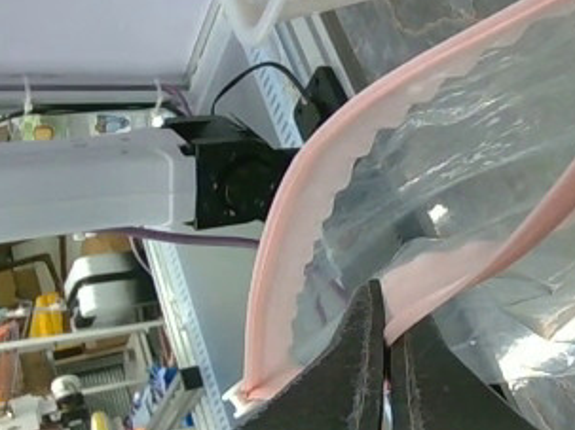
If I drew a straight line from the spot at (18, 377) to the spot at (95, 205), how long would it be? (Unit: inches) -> 126.7 inches.
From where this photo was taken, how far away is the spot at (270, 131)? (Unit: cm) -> 73.6 centimetres.
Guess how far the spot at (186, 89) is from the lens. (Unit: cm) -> 91.6 centimetres.
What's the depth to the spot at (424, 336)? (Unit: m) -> 0.111 metres.
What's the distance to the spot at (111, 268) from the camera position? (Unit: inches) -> 123.2 inches.
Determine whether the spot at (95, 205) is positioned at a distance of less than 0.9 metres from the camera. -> Yes.
